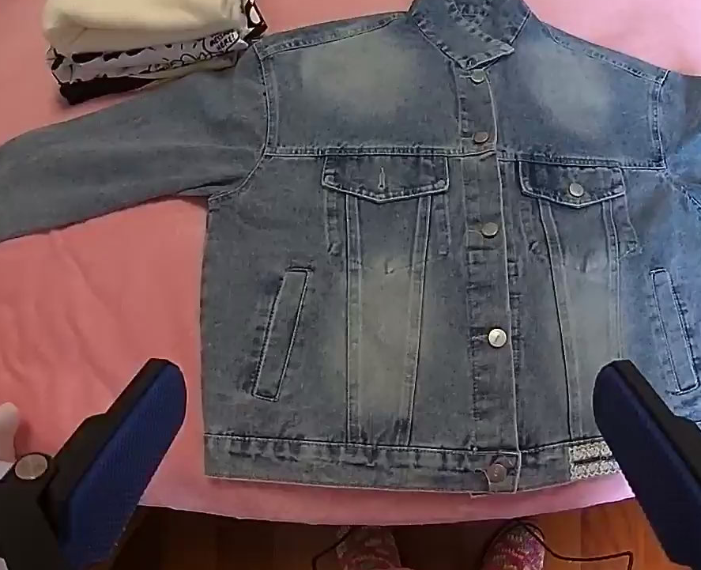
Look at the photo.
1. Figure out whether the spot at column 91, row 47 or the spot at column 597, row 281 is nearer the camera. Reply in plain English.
That's the spot at column 597, row 281.
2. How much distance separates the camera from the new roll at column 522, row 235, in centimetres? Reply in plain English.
I can't spot any new roll.
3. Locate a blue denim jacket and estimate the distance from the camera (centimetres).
column 427, row 229, 45.8 cm
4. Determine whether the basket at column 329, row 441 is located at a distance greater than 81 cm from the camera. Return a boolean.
I can't find the basket in this picture.
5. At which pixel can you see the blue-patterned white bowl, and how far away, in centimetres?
This image doesn't seem to have a blue-patterned white bowl in it.
